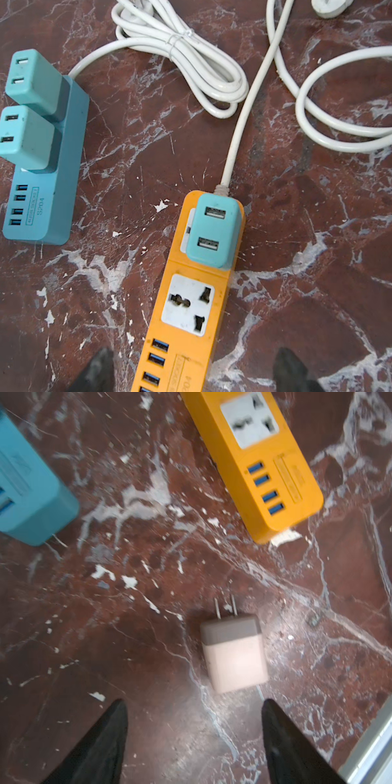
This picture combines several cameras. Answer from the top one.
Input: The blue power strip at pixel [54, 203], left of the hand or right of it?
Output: Left, no doubt.
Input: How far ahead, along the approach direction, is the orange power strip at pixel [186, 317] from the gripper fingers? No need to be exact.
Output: 8 cm more.
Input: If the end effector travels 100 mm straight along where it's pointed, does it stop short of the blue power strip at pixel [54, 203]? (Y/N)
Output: Y.
